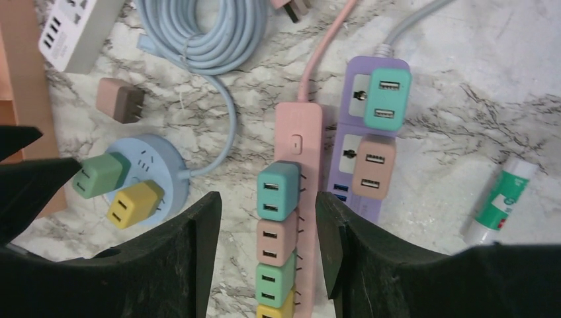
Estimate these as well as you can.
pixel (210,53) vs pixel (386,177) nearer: Pixel (386,177).
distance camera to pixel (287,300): 264 mm.
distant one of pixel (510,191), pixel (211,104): Pixel (211,104).
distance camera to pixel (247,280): 347 mm.
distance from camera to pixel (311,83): 273 mm.
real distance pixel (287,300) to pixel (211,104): 213 mm.
